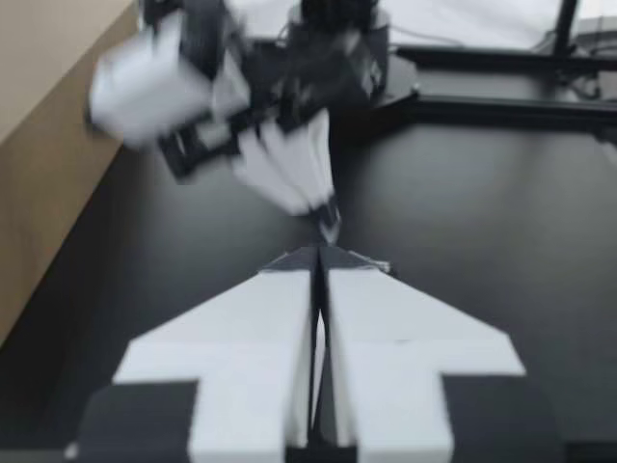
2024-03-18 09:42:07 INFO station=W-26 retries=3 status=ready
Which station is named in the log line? The station in the log line is W-26.
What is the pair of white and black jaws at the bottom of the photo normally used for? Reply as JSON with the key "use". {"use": "gripping and holding objects"}
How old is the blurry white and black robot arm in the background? Can't tell from the photo.
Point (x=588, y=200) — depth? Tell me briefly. 60.0cm from the camera.
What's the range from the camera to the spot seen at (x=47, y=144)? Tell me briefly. 47.3cm from the camera.
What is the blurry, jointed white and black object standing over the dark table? A robot arm.
